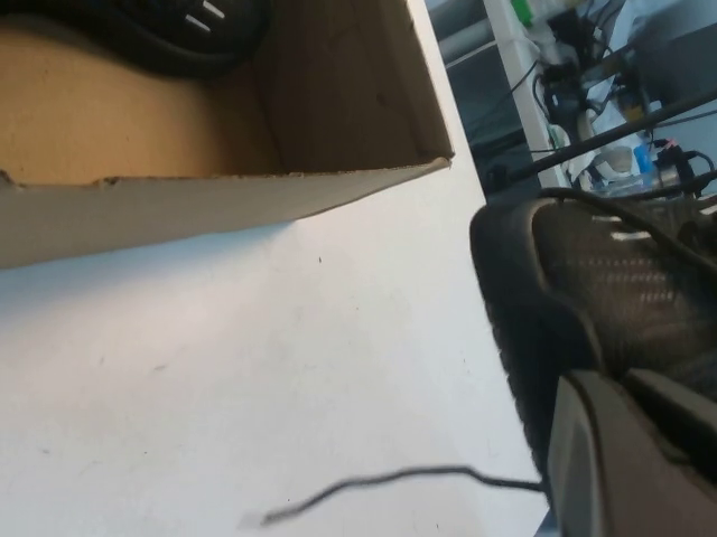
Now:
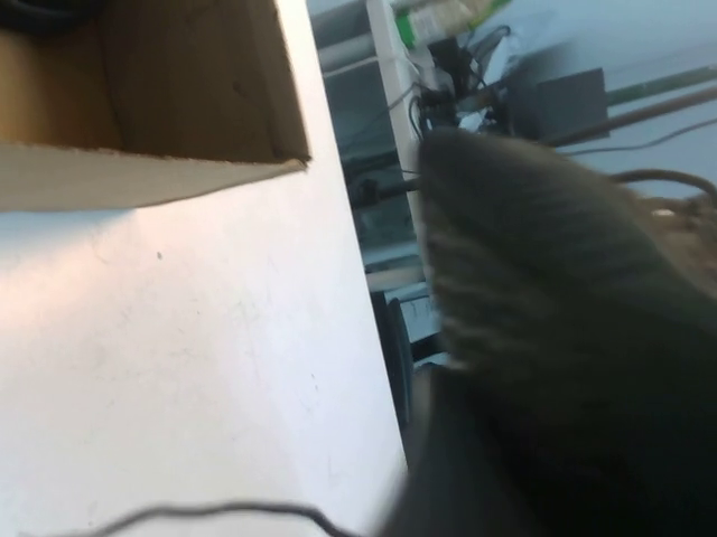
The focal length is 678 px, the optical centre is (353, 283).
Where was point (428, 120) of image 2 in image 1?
[554, 96]
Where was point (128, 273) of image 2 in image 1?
[296, 278]
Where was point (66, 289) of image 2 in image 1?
[250, 296]
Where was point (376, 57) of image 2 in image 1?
[495, 41]
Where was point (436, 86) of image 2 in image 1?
[559, 60]
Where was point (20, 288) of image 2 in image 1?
[216, 298]
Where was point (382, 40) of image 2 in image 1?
[499, 23]
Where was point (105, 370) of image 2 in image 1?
[288, 365]
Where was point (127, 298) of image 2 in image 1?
[298, 300]
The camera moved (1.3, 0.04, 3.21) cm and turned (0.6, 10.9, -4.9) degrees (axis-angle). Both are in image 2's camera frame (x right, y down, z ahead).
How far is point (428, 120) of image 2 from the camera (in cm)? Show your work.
In image 1: (554, 96)
Lens distortion: small
Corrected for the turn = (554, 96) rotated by (-0.6, -10.9, 4.9) degrees = (434, 122)
Parallax in x = 434 - 428 = 6 px, too small to triangulate
Estimated depth ≈ 161.0 cm
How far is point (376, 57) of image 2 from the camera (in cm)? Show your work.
In image 1: (495, 41)
Lens distortion: small
Corrected for the turn = (495, 41) rotated by (-0.6, -10.9, 4.9) degrees = (383, 62)
Parallax in x = 383 - 376 = 7 px, too small to triangulate
Estimated depth ≈ 141.8 cm
